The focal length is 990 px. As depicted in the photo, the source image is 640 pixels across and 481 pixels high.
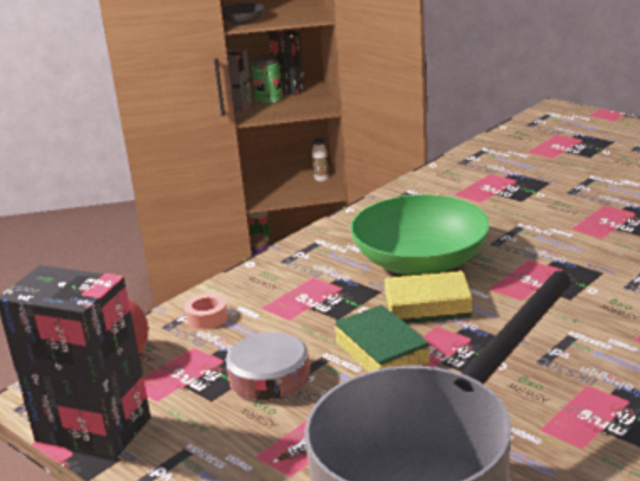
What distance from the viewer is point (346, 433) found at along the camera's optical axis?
892 millimetres

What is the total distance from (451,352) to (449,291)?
87mm

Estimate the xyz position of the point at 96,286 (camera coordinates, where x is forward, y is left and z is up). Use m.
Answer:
(0.920, 0.202, -0.042)

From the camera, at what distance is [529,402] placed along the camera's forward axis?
0.978 m

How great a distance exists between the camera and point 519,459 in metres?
0.903

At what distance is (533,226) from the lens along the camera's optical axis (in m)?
1.319

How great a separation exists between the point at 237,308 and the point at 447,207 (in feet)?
1.036

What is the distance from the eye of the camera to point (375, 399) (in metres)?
0.895

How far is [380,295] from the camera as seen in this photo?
3.901ft

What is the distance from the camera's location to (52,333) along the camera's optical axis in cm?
90.8

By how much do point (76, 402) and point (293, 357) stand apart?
21.7 cm

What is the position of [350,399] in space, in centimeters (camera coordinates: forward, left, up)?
(88.2, -2.7, -14.2)

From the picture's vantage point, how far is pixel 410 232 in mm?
1307

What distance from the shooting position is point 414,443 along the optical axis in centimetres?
92.0

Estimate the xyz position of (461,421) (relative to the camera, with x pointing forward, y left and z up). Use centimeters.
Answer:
(88.8, -12.8, -16.3)

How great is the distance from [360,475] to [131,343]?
251 mm
